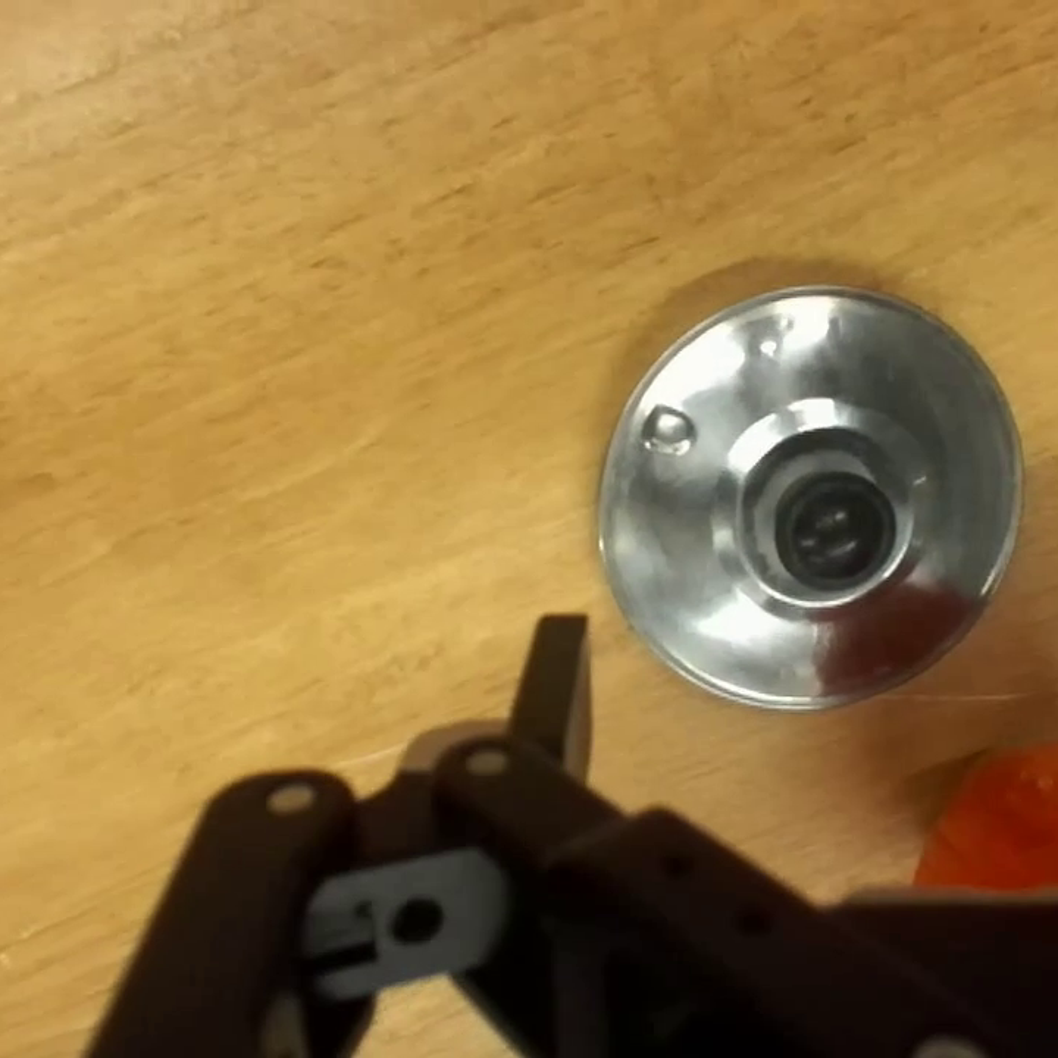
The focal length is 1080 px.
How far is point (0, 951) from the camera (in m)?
0.242
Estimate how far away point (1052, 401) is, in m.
0.239
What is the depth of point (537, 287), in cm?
21.9
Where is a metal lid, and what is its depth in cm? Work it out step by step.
Pixel: (810, 494)
Edge pixels: (764, 705), (857, 289)
Size in the image = √((857 − 764)² + (705 − 289)²) = 426 px
Actual size ≈ 9.2 cm
Distance = focal length × actual size / size in the image = 1080 × 9.2 / 426 = 23.3 cm
